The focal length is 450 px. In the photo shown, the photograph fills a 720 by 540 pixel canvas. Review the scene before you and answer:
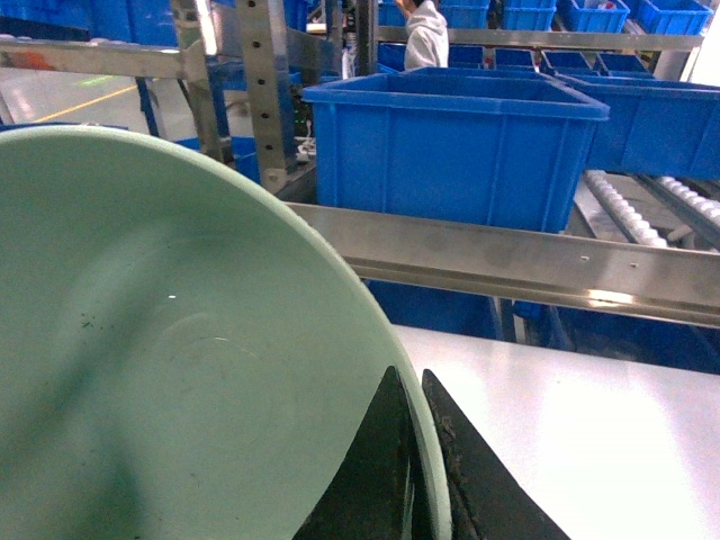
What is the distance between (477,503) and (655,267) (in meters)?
0.619

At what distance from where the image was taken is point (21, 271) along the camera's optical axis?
0.312ft

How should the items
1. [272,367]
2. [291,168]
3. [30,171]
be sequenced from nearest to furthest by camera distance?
[30,171], [272,367], [291,168]

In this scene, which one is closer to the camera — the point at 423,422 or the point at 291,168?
the point at 423,422

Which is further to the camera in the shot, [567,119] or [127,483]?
[567,119]

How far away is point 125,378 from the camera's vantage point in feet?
0.389

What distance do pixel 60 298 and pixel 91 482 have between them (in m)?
0.050

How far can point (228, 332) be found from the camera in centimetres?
11.4

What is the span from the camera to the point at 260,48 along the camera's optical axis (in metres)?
0.612

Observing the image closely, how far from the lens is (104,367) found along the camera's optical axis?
118mm

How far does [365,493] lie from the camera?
0.064 meters

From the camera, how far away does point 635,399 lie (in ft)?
2.008

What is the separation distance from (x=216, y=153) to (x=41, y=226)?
67.3cm

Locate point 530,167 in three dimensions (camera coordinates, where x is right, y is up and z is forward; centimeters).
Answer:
(20.3, 14.3, 56.3)

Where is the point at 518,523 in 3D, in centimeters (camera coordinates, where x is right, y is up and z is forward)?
(2.0, -3.3, 6.1)

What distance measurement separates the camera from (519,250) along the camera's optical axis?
1.900 ft

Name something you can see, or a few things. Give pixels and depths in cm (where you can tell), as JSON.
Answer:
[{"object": "pale green bowl", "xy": [170, 350], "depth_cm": 11.7}, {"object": "blue crate", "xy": [450, 140], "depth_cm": 55.3}, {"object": "person", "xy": [428, 34]}]
